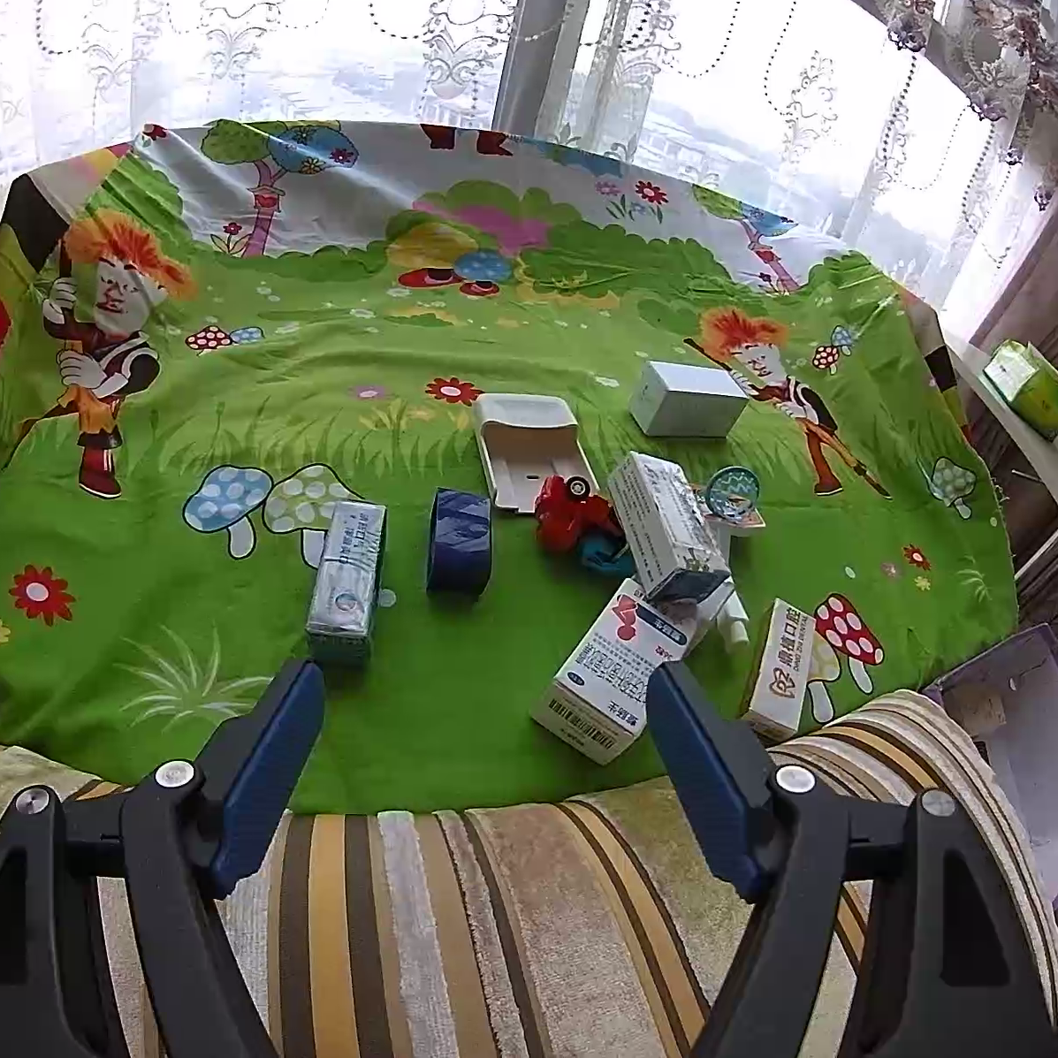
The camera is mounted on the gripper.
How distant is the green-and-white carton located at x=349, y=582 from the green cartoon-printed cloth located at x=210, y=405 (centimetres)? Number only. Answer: 18.9
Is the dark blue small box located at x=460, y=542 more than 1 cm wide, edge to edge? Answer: yes
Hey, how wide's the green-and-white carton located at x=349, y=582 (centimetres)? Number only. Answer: 2.7
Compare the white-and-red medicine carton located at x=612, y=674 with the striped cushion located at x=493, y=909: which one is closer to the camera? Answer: striped cushion
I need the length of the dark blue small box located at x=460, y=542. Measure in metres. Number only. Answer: 0.054
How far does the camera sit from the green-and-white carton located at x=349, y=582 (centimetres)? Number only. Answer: 22.2
